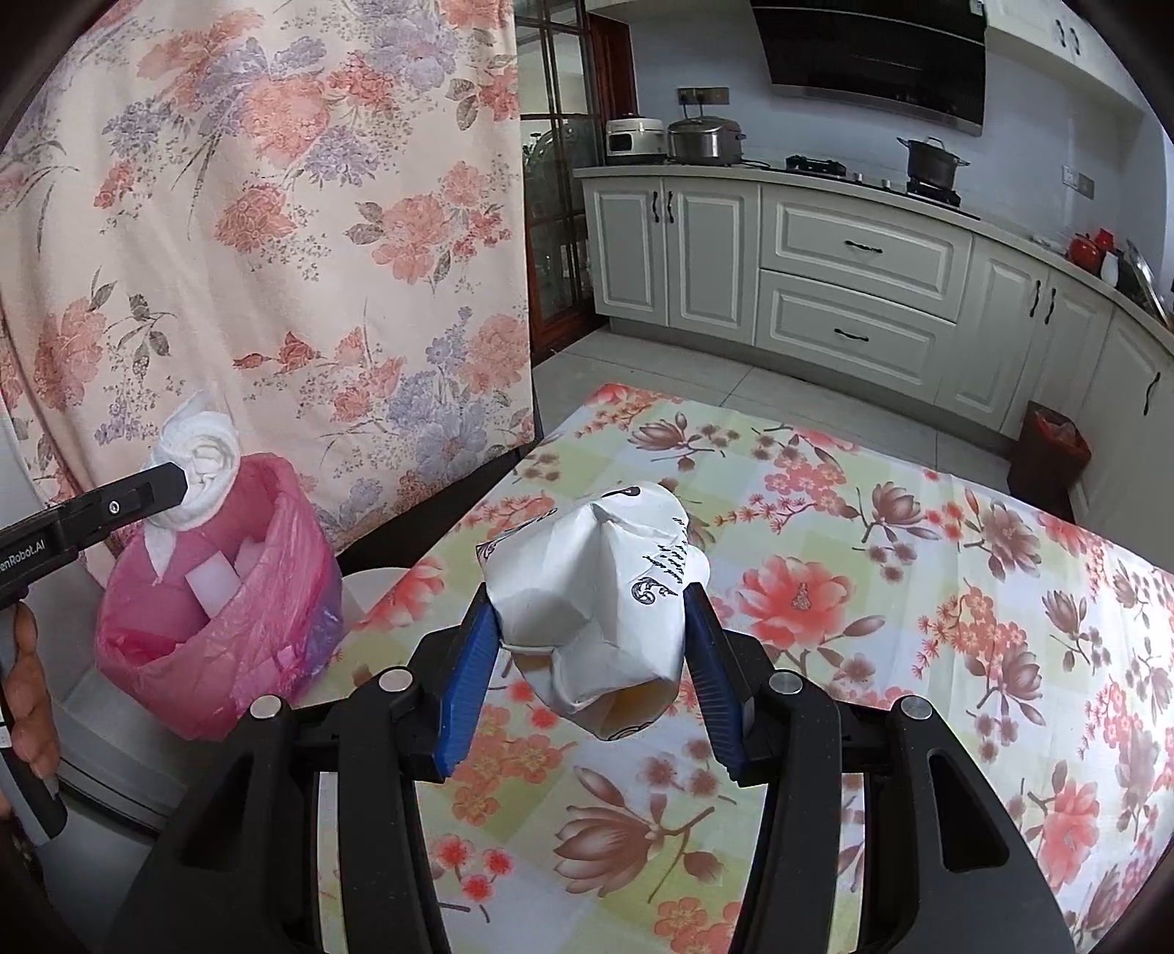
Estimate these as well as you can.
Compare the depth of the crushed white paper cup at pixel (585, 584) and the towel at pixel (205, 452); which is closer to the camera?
Closer: the crushed white paper cup
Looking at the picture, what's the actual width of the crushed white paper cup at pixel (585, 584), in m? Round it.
About 0.06 m, judging by the image.
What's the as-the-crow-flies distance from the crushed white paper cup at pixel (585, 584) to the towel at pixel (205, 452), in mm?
Straight line: 180 mm.
